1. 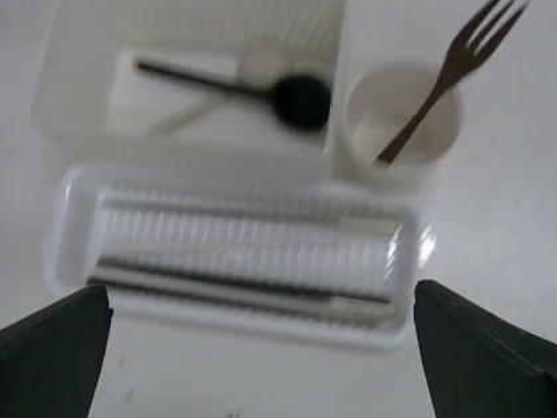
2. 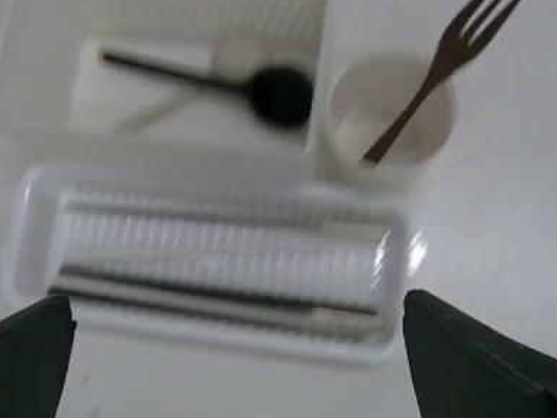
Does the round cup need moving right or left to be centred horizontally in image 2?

Left

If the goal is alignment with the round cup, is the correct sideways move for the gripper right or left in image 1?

Right

